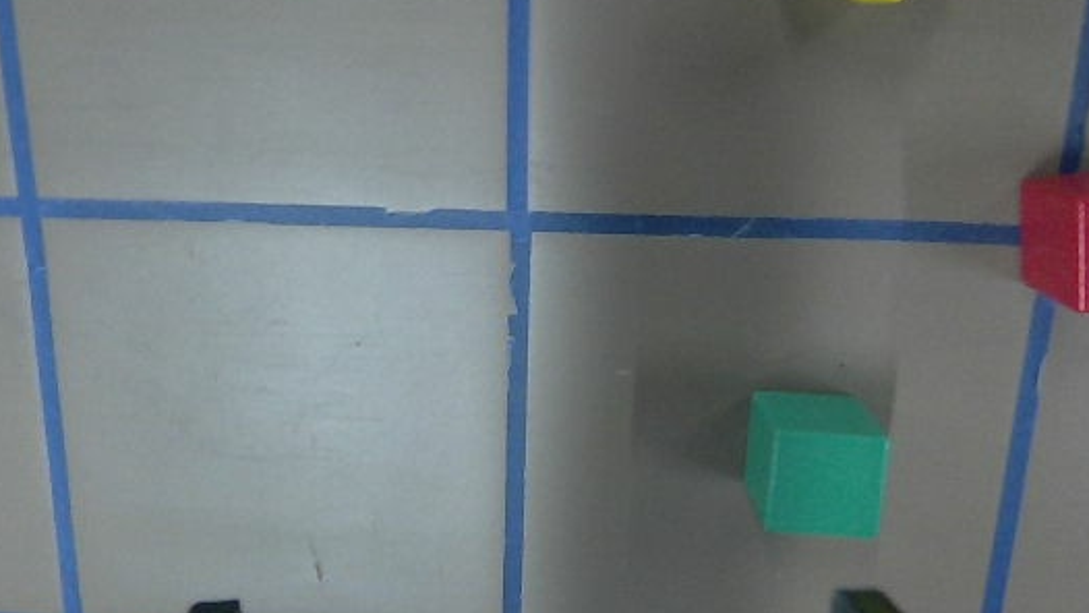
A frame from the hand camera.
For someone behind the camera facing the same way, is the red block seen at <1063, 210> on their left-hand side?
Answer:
no
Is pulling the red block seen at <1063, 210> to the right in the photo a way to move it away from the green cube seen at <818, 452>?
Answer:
yes
